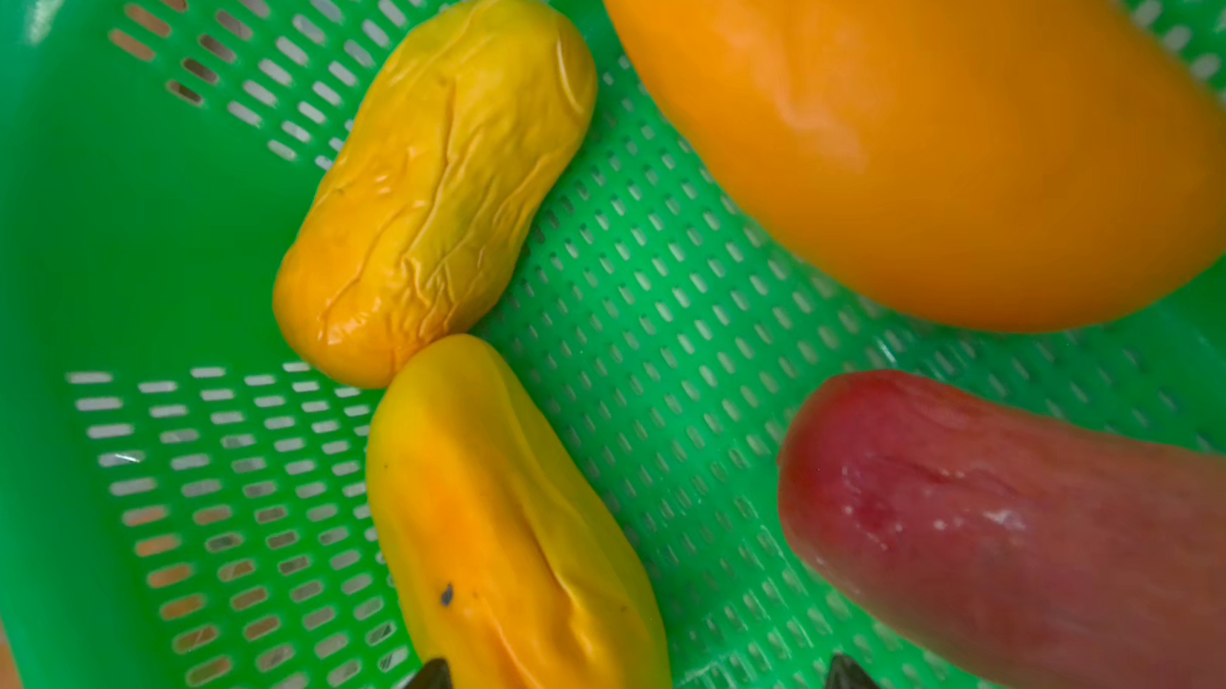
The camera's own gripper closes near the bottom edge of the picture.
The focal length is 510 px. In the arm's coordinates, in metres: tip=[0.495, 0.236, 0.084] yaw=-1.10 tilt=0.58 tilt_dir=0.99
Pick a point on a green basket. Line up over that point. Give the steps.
Green basket: pixel (168, 50)
Spot straight below the gripper: (707, 567)
Gap right in the image ≈ -0.127 m
Gap up in the image ≈ 0.133 m
Image right, in the arm's axes = (cos(yaw), sin(yaw)) = (cos(-1.10), sin(-1.10)) = (0.454, -0.891)
Image up, in the arm's axes = (-sin(yaw), cos(yaw)) = (0.891, 0.454)
Move = gap right · image right + gap up · image up = -0.127 · (0.454, -0.891) + 0.133 · (0.891, 0.454) = (0.061, 0.174) m
New position = tip + move = (0.495, 0.236) + (0.061, 0.174) = (0.556, 0.410) m
Distance to move = √(0.061² + 0.174²) = 0.184 m
Lined up to begin with (within 0.02 m)? 0.184 ≥ 0.02, so no
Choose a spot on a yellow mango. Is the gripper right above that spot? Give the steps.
Yellow mango: pixel (469, 129)
Spot straight below the gripper: (707, 567)
Gap right in the image ≈ -0.056 m
Gap up in the image ≈ 0.116 m
Image right, in the arm's axes = (cos(yaw), sin(yaw)) = (cos(-1.10), sin(-1.10)) = (0.454, -0.891)
Image up, in the arm's axes = (-sin(yaw), cos(yaw)) = (0.891, 0.454)
Move = gap right · image right + gap up · image up = -0.056 · (0.454, -0.891) + 0.116 · (0.891, 0.454) = (0.078, 0.103) m
New position = tip + move = (0.495, 0.236) + (0.078, 0.103) = (0.573, 0.339) m
Distance to move = √(0.078² + 0.103²) = 0.129 m
Lined up (within 0.02 m)? 0.129 ≥ 0.02, so no
